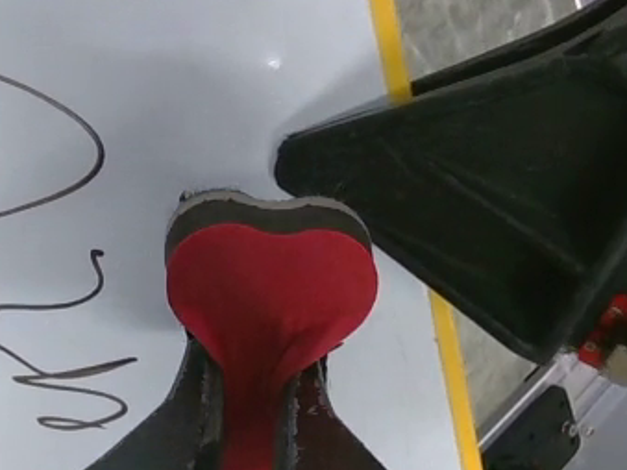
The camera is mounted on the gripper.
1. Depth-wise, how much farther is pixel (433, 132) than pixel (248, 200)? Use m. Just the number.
0.025
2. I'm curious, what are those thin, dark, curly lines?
They are scribbles drawn on the white surface.
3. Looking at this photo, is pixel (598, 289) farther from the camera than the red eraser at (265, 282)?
yes
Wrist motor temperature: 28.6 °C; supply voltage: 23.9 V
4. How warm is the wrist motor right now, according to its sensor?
The wrist motor is at 28.6 °C.
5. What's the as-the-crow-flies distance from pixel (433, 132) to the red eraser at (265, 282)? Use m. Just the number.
0.058
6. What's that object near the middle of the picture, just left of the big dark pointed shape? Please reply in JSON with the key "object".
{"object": "eraser"}
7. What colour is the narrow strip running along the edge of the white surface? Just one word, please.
Yellow
